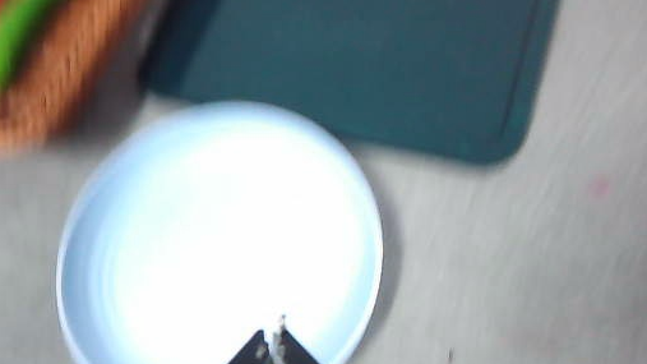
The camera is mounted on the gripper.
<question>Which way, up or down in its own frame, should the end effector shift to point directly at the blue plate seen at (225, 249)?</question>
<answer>Down</answer>
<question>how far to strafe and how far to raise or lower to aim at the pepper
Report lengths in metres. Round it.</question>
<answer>Left by 0.17 meters, then up by 0.07 meters</answer>
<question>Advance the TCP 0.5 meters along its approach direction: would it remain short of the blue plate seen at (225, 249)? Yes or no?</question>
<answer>No</answer>
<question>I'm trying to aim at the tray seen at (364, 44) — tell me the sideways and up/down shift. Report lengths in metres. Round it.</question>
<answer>Right by 0.06 meters, then up by 0.05 meters</answer>
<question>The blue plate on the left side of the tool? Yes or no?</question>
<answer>Yes</answer>
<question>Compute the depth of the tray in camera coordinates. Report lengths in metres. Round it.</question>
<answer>Approximately 0.39 meters</answer>
